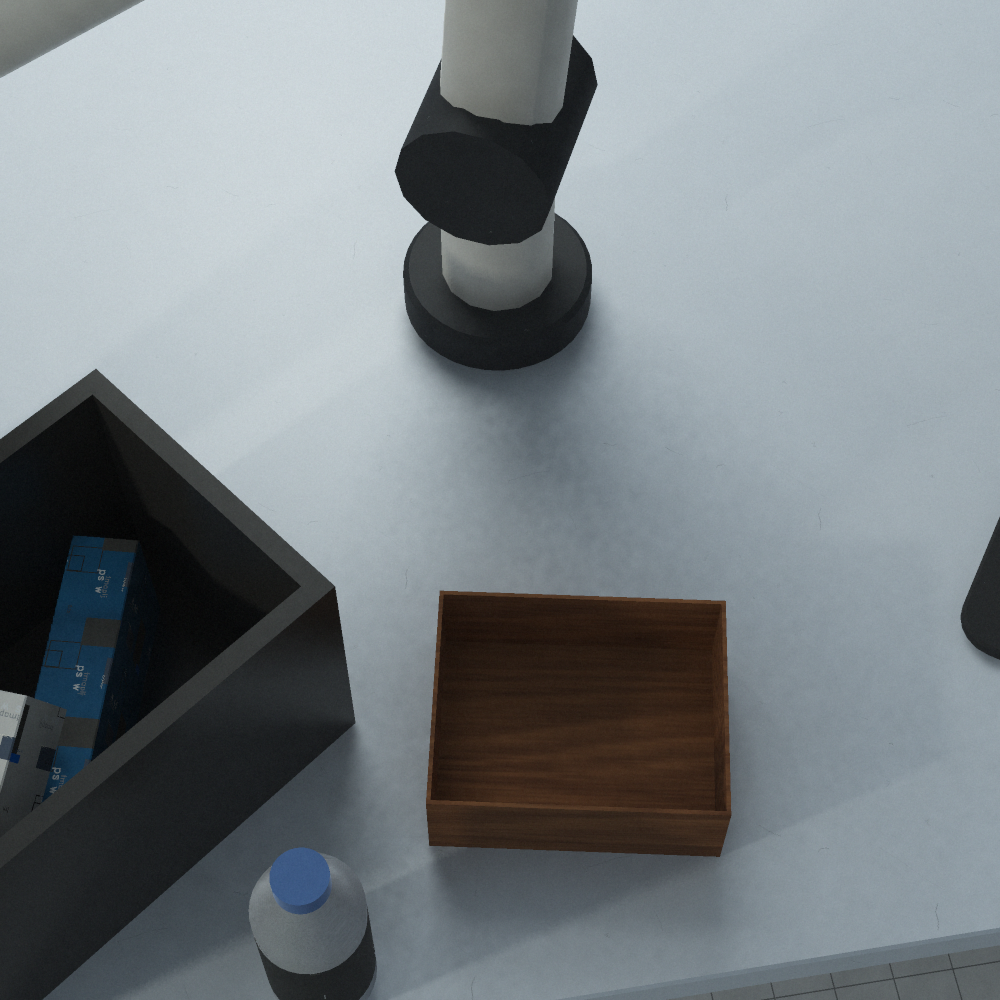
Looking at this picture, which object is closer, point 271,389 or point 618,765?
point 618,765

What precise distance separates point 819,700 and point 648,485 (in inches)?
7.19

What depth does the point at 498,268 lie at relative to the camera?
4.023ft

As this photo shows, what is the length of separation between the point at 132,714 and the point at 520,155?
0.402m

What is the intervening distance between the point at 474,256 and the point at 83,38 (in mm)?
422

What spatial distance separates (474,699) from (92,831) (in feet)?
0.883

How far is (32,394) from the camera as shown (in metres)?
1.271

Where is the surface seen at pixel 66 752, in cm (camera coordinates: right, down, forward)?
(-23.8, 13.8, 103.8)

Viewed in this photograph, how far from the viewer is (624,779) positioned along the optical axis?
44.18 inches

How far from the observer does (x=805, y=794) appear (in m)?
1.120

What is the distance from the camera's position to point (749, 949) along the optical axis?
3.514 ft

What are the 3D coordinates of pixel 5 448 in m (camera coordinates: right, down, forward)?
(-0.273, -0.028, 1.045)

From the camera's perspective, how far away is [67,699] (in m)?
1.055

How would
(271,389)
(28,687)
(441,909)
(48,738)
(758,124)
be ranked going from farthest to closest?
(758,124) → (271,389) → (28,687) → (441,909) → (48,738)

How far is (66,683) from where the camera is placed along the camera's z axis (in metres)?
1.060

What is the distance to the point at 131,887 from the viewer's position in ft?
3.443

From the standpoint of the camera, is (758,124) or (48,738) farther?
(758,124)
